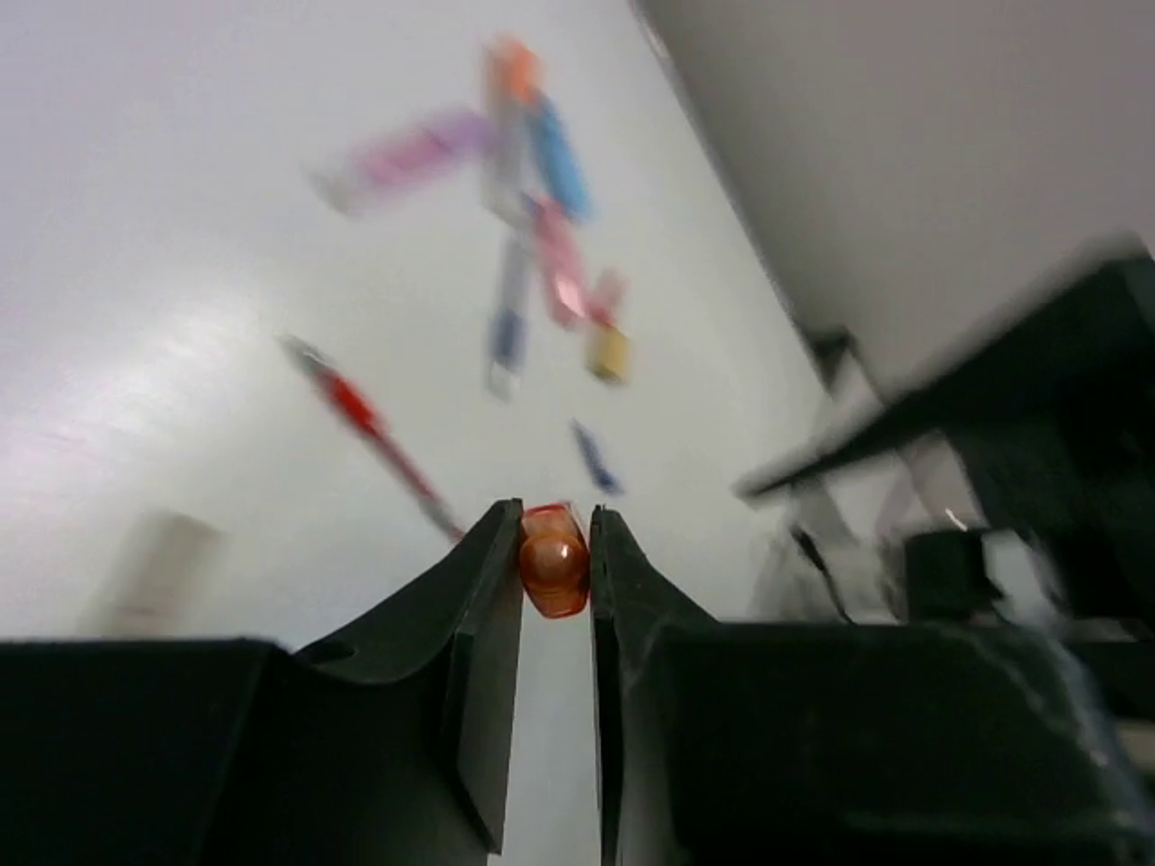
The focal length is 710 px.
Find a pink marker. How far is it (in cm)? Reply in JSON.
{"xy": [563, 271], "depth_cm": 46.1}
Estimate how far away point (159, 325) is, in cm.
27.9
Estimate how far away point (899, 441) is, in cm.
19.8
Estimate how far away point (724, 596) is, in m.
0.546
